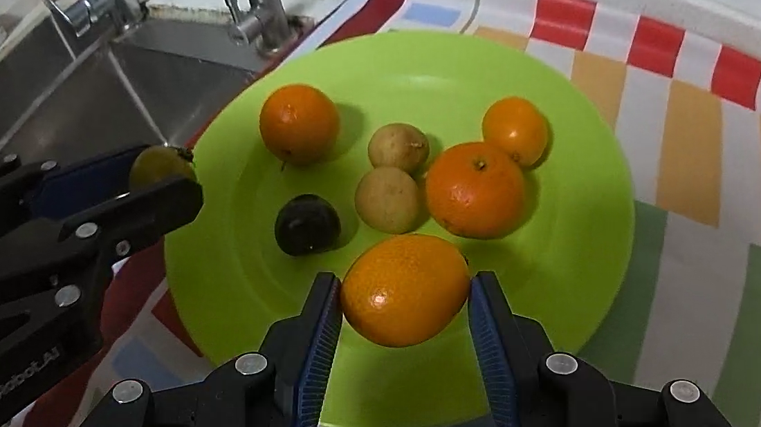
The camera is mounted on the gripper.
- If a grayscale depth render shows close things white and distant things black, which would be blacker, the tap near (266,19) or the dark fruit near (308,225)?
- The tap.
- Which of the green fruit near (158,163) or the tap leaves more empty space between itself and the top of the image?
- The green fruit.
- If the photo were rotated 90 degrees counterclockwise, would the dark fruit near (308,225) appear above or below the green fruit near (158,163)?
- Above.
